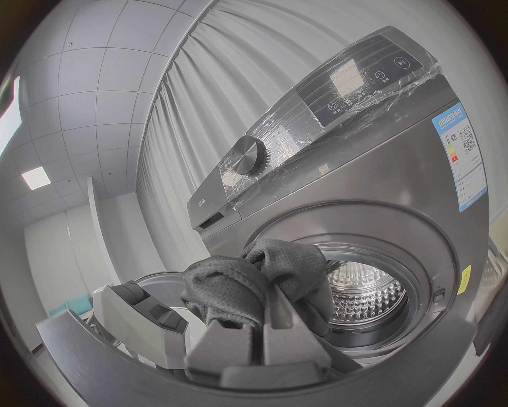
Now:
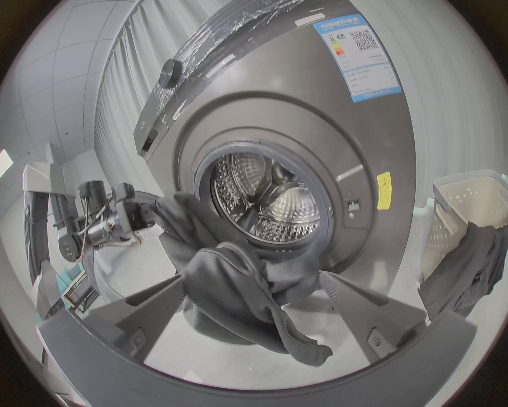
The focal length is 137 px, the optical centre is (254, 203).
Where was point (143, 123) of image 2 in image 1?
[203, 201]
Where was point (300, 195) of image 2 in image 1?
[363, 264]
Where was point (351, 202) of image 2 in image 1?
[438, 294]
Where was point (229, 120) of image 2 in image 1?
[332, 226]
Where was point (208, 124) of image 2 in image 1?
[300, 224]
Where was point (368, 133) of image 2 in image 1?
[463, 238]
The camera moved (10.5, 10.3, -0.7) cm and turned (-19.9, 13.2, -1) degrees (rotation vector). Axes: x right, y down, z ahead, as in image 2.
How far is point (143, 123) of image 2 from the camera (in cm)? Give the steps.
In image 1: (203, 201)
Lens distortion: too large to triangulate
Estimated depth ≈ 27.5 cm
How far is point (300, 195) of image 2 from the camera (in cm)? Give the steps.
In image 1: (363, 264)
Lens distortion: too large to triangulate
Estimated depth ≈ 54.2 cm
